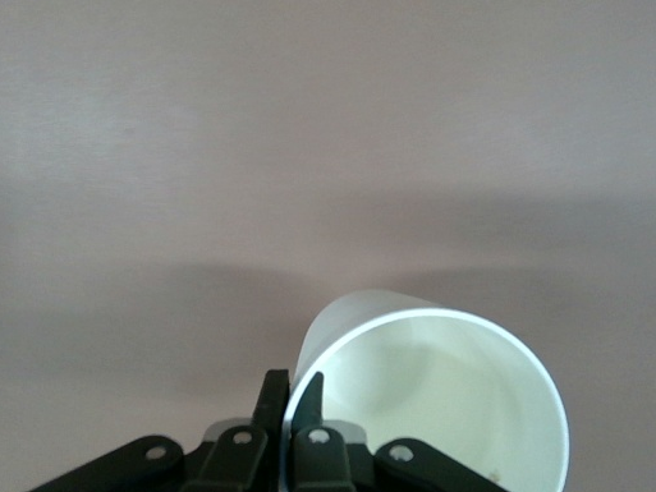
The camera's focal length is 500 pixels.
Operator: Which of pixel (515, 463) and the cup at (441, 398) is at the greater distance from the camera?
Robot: cup at (441, 398)
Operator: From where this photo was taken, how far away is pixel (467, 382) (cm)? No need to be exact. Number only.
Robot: 19
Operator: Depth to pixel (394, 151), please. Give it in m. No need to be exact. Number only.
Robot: 0.27
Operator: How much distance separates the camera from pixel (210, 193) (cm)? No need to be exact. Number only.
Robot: 27
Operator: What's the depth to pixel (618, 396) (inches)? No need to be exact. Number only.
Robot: 12
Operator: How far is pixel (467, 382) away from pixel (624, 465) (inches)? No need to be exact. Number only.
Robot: 8
